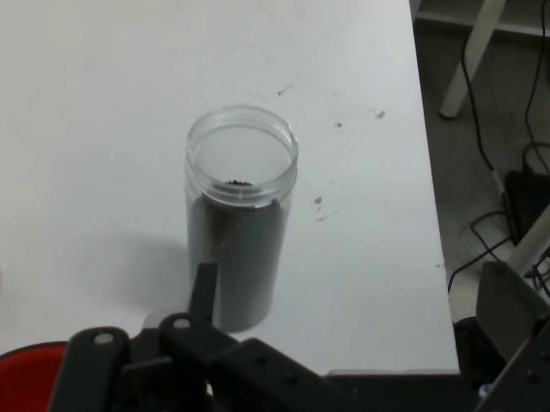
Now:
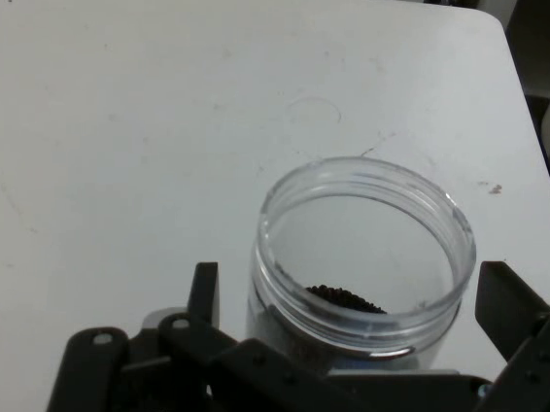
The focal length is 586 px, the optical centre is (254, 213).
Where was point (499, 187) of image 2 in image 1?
[383, 113]
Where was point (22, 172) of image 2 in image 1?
[21, 111]
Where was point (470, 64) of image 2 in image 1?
[374, 11]
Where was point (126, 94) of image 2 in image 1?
[96, 44]
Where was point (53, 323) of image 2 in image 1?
[59, 219]
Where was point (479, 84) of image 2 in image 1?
[378, 28]
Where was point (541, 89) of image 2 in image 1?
[465, 18]
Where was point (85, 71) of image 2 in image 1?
[60, 24]
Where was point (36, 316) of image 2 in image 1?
[46, 215]
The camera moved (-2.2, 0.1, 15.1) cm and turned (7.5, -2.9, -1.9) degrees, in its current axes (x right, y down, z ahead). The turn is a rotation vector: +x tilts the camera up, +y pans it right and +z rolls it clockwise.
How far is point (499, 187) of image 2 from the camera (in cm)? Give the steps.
Same point in image 1: (383, 113)
Lens distortion: small
With the camera's turn undone = (383, 113) rotated by (-7.5, 2.9, 1.9) degrees = (415, 195)
Parallax in x = 415 - 499 = -84 px
Pixels from centre = 415 - 254 = 161 px
Depth = (focal length * move right - pixels from centre * move ahead) / parallax = (586 * (-2.2) - 161 * 15.1) / (-84) = (-1289.2 - 2431.1) / (-84) = -3720.3 / (-84) = 44.3 cm
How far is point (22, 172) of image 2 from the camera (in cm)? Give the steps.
Same point in image 1: (21, 111)
Lens distortion: small
With the camera's turn undone = (21, 111) rotated by (-7.5, 2.9, 1.9) degrees = (60, 183)
Parallax in x = 60 - 22 = 38 px
Pixels from centre = 60 - 254 = -194 px
Depth = (focal length * move right - pixels from centre * move ahead) / parallax = (586 * (-2.2) - (-194) * 15.1) / 38 = (-1289.2 - (-2929.4)) / 38 = 1640.2 / 38 = 43.2 cm
